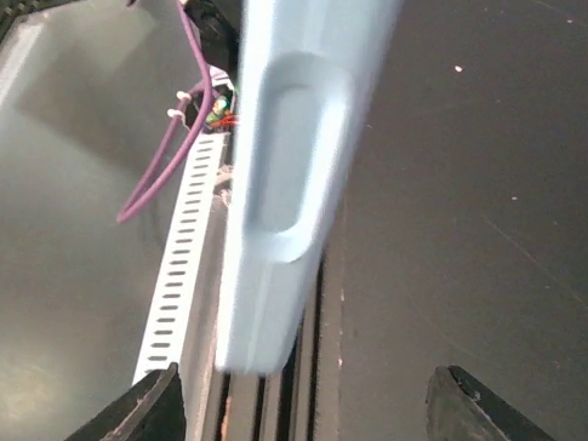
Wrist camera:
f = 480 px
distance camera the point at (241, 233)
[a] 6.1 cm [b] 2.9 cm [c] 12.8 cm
[a]
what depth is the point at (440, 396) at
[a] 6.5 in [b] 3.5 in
[b]
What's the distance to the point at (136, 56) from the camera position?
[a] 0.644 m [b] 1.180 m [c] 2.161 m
[a]
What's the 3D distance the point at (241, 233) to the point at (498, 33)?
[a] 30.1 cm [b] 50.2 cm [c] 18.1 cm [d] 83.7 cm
[b]
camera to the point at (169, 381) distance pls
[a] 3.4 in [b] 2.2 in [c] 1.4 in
[a]
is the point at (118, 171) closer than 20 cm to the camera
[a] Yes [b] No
[b]
